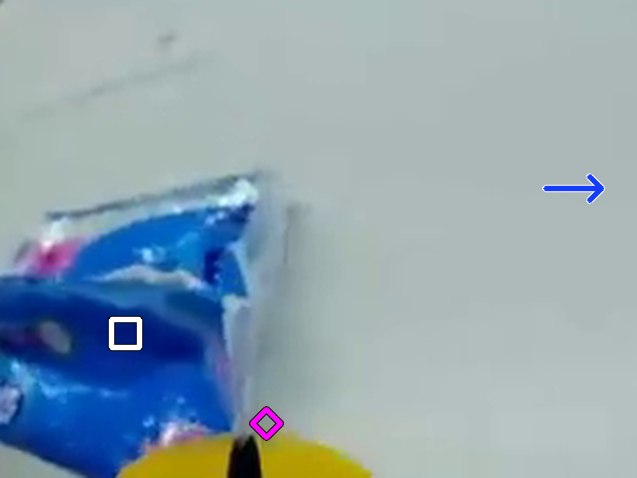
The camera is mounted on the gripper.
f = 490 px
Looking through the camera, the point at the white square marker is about 6 inches away.
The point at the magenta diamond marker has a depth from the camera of 5 inches.
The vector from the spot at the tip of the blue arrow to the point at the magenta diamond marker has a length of 5 inches.
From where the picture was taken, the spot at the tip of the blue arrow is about 5 inches away.
